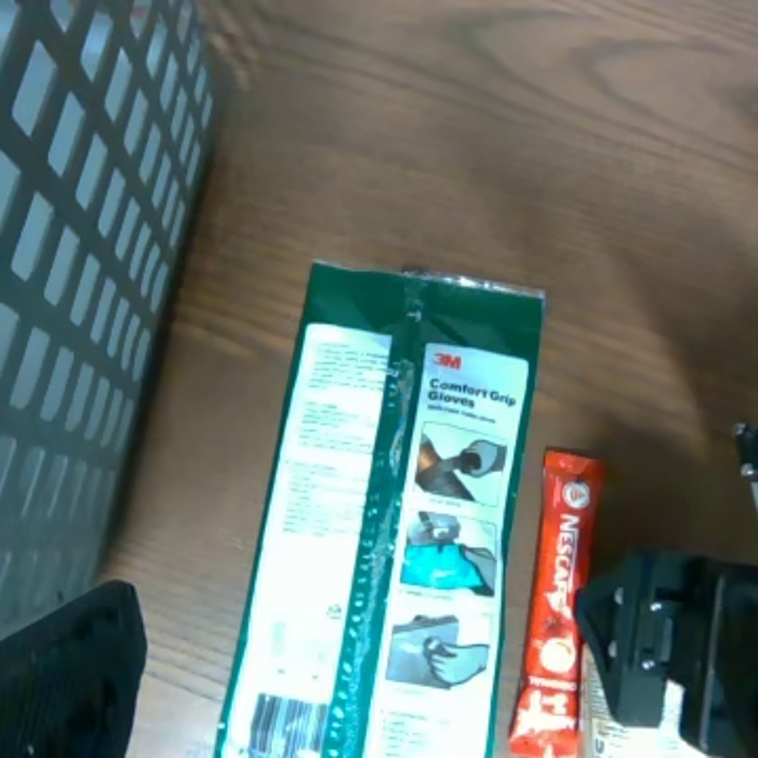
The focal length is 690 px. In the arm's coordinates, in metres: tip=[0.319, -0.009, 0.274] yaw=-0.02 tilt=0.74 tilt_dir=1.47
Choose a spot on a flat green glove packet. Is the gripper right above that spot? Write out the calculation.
Flat green glove packet: pixel (401, 527)
Going straight down, the gripper lands at: (382, 586)
Offset right in the image ≈ 0.009 m
Offset up in the image ≈ 0.030 m
Image right, in the arm's axes = (cos(yaw), sin(yaw)) = (cos(-0.02), sin(-0.02)) = (1.000, -0.020)
Image up, in the arm's axes = (-sin(yaw), cos(yaw)) = (0.020, 1.000)
Move = offset right × image right + offset up × image up = 0.009 × (1.000, -0.020) + 0.030 × (0.020, 1.000) = (0.010, 0.030) m
Target = tip + move = (0.319, -0.009) + (0.010, 0.030) = (0.329, 0.021) m
Distance to move = √(0.010² + 0.030²) = 0.032 m
Lined up (within 0.02 m)? 0.032 ≥ 0.02, so no
